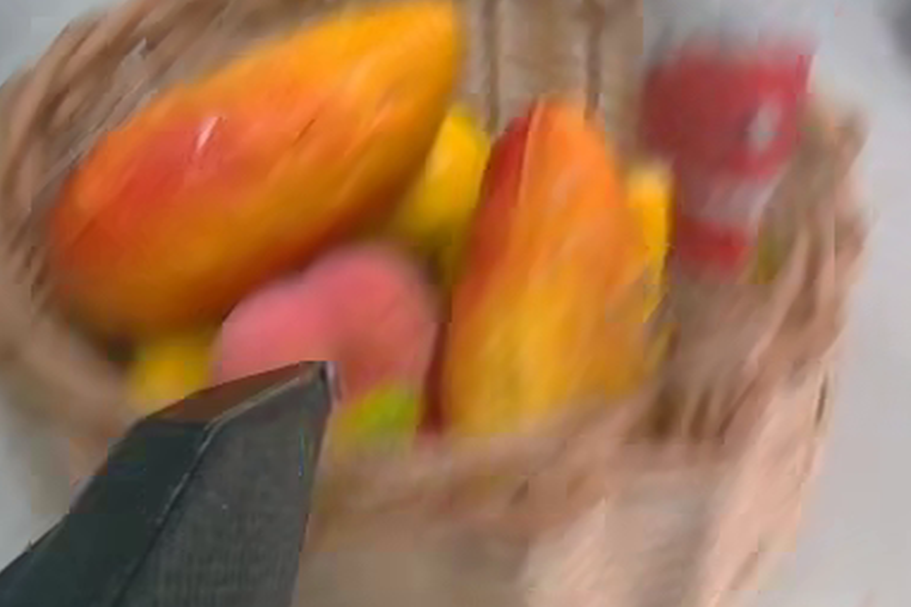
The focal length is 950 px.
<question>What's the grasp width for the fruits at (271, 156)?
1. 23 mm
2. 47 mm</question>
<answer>2</answer>
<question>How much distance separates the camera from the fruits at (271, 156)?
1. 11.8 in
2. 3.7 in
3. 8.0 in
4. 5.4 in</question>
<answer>3</answer>
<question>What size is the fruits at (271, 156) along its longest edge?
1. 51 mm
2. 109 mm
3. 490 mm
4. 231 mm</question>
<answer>2</answer>
